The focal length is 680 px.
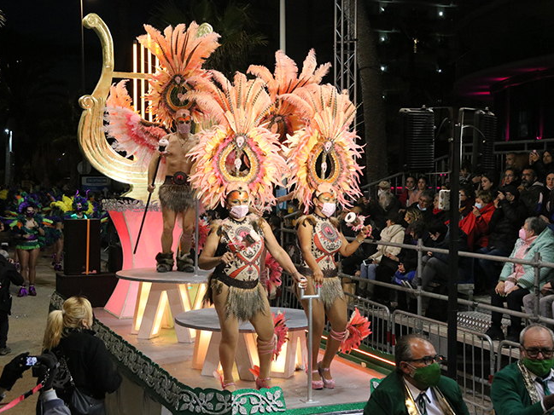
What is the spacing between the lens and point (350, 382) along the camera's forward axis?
5.43 metres

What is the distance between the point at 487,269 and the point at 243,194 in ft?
12.5

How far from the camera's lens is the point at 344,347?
5389mm

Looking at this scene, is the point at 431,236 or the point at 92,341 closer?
the point at 92,341

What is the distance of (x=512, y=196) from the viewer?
8.26 meters

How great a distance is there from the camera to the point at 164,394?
5.20 metres

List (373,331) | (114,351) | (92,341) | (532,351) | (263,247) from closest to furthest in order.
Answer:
(532,351) → (92,341) → (263,247) → (114,351) → (373,331)

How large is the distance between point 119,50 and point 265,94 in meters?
20.8

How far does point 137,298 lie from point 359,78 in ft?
26.8

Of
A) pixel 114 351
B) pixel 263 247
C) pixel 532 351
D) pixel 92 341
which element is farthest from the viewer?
pixel 114 351

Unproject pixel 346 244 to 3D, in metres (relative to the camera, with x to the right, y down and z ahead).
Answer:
(0.58, 0.30, 5.62)

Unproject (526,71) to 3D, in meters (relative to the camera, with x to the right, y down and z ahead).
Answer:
(4.61, -2.52, 12.56)

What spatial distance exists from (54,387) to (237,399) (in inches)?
48.4

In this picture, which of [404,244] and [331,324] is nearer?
[331,324]

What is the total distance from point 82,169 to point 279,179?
69.6 ft

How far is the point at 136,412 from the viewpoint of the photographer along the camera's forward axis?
19.6 feet

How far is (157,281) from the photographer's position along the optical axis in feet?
22.9

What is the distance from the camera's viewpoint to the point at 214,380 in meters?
5.57

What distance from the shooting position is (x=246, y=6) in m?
16.0

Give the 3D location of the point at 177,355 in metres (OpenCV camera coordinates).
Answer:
(-0.94, 1.42, 6.48)

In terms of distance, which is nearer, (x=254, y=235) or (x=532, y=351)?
(x=532, y=351)

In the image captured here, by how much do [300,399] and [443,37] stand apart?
1480 centimetres

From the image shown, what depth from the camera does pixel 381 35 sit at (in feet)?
63.1
